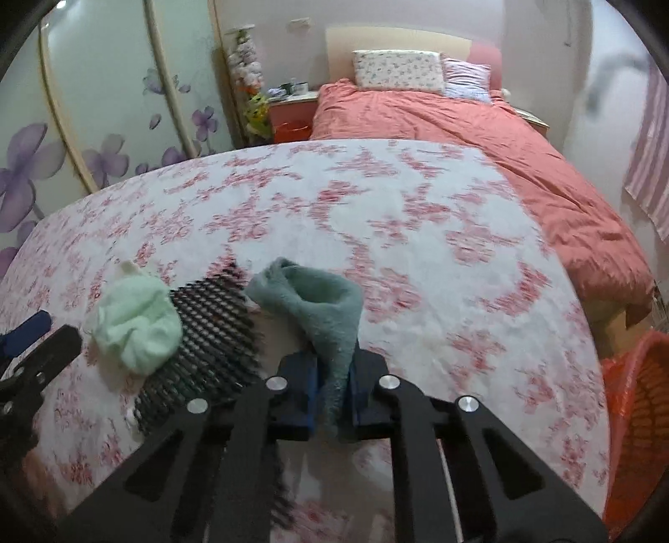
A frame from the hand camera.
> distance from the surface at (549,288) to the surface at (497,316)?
6.0 cm
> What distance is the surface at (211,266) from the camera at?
17.2 cm
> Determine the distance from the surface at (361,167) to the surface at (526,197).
70.5 cm
